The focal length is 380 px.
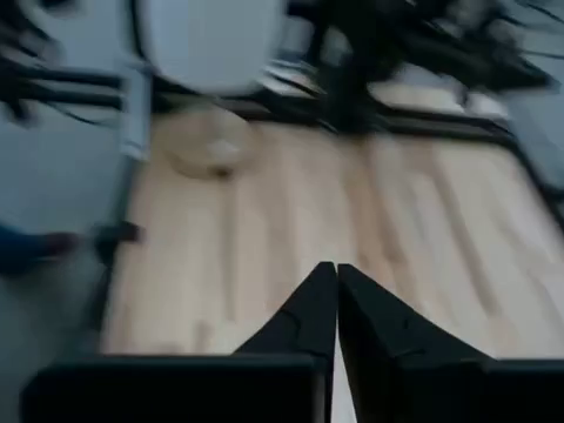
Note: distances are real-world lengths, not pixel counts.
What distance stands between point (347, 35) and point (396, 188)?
0.901 ft

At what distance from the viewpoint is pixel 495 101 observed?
88.5 centimetres

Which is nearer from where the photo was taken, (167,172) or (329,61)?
(167,172)

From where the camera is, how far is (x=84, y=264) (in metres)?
1.354

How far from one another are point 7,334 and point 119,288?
989 mm

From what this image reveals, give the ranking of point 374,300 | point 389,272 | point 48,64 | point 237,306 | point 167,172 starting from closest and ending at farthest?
1. point 374,300
2. point 237,306
3. point 389,272
4. point 167,172
5. point 48,64

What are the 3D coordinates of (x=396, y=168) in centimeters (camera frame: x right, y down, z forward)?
(21.1, -7.9, 69.0)

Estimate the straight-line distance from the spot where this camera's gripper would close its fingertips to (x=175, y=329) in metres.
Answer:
0.390

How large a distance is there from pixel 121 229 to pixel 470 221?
55.1cm

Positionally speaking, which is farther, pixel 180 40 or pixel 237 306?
pixel 237 306

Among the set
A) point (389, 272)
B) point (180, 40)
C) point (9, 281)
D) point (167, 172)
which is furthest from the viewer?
point (9, 281)

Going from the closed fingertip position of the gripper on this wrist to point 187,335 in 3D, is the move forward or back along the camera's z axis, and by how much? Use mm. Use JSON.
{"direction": "forward", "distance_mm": 341}

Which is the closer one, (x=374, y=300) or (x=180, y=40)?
(x=374, y=300)

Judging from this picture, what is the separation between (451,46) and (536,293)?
1.293 feet

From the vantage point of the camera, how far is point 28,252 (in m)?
1.211

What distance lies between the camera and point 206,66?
1.461 ft

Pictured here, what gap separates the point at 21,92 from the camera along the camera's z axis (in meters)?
0.536

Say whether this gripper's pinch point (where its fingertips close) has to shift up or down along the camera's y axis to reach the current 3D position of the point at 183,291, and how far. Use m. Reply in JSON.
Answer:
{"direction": "down", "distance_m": 0.082}

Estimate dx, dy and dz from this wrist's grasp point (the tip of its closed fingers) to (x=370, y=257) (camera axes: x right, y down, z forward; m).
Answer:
(0.116, 0.050, 0.452)

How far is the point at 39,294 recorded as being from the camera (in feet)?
4.167

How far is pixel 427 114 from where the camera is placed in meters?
0.785

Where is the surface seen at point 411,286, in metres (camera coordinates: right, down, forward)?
(0.188, 0.108, 0.541)

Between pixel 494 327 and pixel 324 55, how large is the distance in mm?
584

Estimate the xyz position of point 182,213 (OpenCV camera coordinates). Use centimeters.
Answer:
(-14.2, 0.3, 55.5)

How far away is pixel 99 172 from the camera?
161.1 cm

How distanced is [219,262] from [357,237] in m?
0.211

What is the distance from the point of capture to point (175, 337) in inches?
17.56
